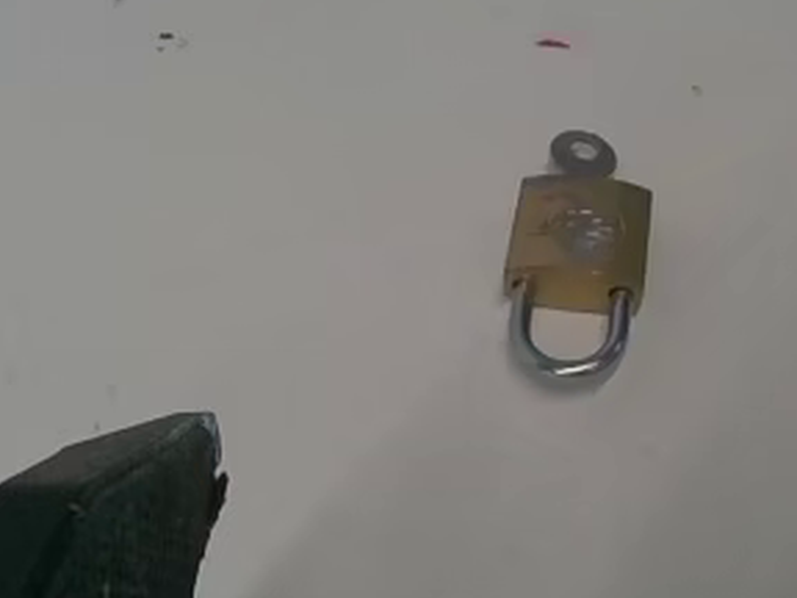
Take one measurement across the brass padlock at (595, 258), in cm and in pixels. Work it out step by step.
Real size ≈ 2.2 cm
Edge pixels: (510, 248), (647, 265)
Apparent size = √((647 − 510)² + (265 − 248)²) = 138 px
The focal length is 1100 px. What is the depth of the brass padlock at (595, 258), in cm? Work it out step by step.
Depth = focal length × real size ÷ apparent size = 1100 × 2.2 ÷ 138 = 17.5 cm
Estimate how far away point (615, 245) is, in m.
0.17
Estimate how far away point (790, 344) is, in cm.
17.1
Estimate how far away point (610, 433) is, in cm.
16.4
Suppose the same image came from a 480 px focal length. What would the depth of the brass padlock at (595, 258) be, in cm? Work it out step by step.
Depth = focal length × real size ÷ apparent size = 480 × 2.2 ÷ 138 = 7.7 cm
